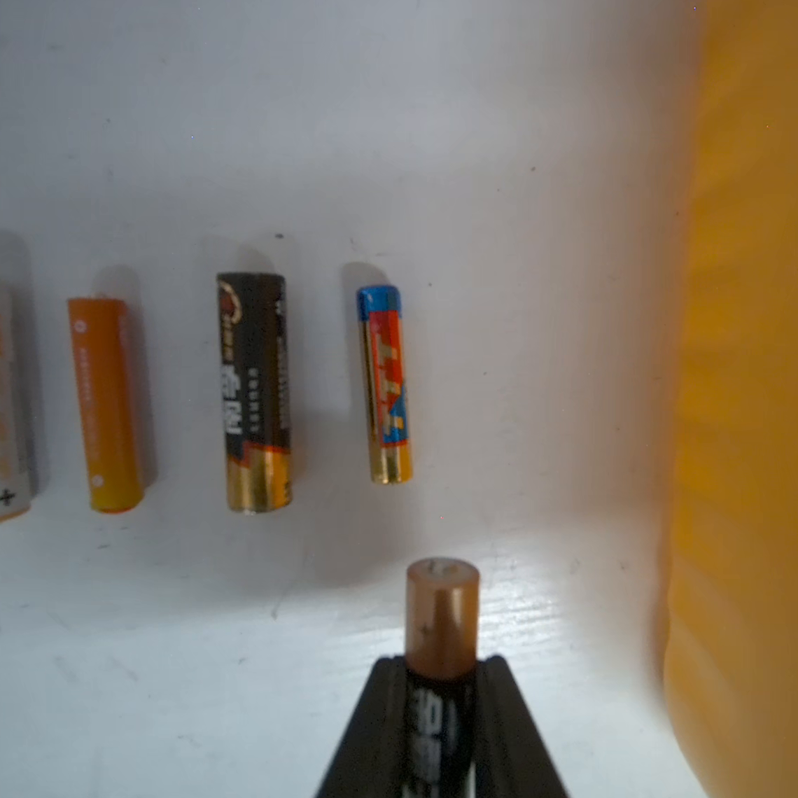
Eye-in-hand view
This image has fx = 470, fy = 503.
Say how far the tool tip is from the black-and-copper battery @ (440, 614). approx 22 mm
